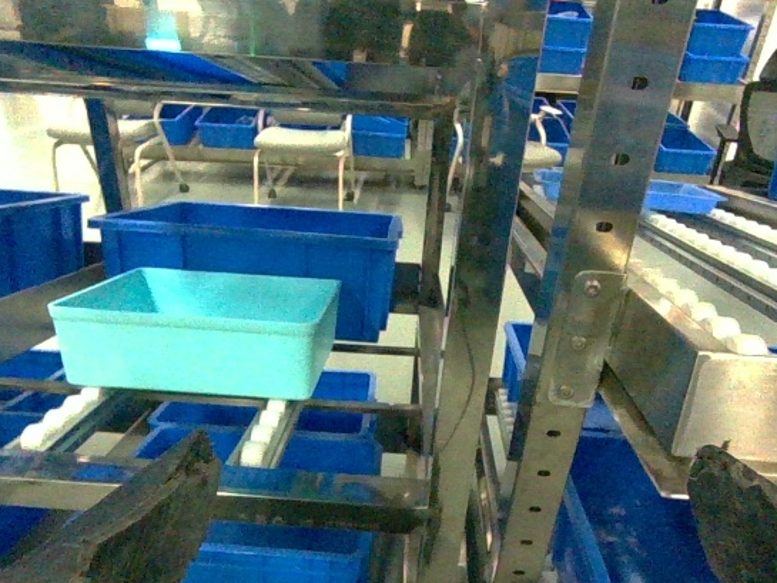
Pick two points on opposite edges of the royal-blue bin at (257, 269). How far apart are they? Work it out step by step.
Real size ≈ 45.0 cm
Opposite edges: (105, 259), (392, 278)
Size in pixels = sqrt((392 - 105)^2 + (278 - 259)^2) = 288 px
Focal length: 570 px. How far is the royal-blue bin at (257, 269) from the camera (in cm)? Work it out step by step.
Depth = focal length * real size / size in pixels = 570 * 45.0 / 288 = 89.1 cm
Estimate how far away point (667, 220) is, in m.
0.883
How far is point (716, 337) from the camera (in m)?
0.343
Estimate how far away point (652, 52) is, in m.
0.349
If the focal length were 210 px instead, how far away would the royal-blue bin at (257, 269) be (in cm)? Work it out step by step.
Depth = focal length * real size / size in pixels = 210 * 45.0 / 288 = 32.8 cm
